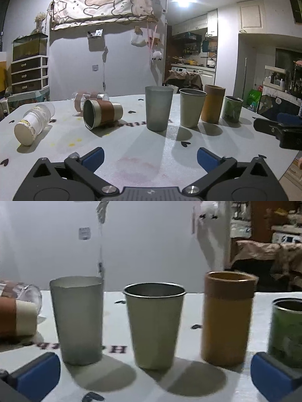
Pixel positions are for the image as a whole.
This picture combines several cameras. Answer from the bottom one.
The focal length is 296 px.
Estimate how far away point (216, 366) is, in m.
0.380
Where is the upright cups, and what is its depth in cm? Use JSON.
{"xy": [77, 319], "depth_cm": 36.5}
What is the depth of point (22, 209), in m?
1.294
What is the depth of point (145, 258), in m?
1.349
